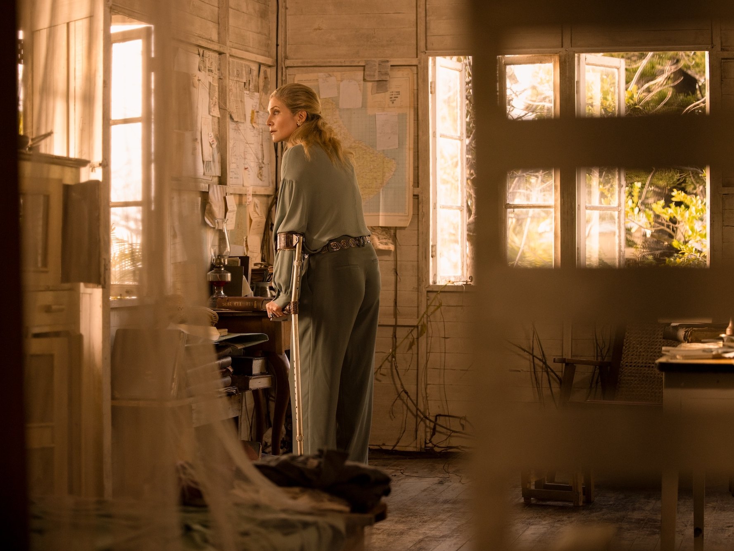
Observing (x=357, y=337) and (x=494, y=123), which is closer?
(x=494, y=123)

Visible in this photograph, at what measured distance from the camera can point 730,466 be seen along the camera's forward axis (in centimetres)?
146

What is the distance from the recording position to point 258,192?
524 centimetres

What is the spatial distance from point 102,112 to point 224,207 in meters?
2.99

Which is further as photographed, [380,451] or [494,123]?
[380,451]

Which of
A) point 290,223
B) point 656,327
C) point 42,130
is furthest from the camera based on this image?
point 656,327

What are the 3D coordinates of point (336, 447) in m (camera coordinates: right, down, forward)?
(-0.13, 0.74, 3.73)

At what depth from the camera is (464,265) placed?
5.50 m

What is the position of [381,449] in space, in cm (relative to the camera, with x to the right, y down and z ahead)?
(9, 109, 540)

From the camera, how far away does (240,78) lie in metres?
5.10

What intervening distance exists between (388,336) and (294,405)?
168 cm

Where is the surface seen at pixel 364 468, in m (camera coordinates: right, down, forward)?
(-0.01, 0.49, 2.22)

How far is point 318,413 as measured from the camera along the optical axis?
3644 mm

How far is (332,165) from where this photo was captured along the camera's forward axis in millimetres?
3715

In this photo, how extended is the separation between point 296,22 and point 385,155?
1.02m

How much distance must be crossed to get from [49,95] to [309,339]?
6.37ft

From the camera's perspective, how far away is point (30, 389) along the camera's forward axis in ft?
6.20

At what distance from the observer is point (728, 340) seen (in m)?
3.24

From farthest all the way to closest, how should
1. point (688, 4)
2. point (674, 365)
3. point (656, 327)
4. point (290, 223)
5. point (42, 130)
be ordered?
point (656, 327), point (290, 223), point (674, 365), point (42, 130), point (688, 4)

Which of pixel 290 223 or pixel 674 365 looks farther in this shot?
pixel 290 223

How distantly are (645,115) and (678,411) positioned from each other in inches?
21.1

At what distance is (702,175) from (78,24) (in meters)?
4.06

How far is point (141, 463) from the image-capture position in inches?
72.1
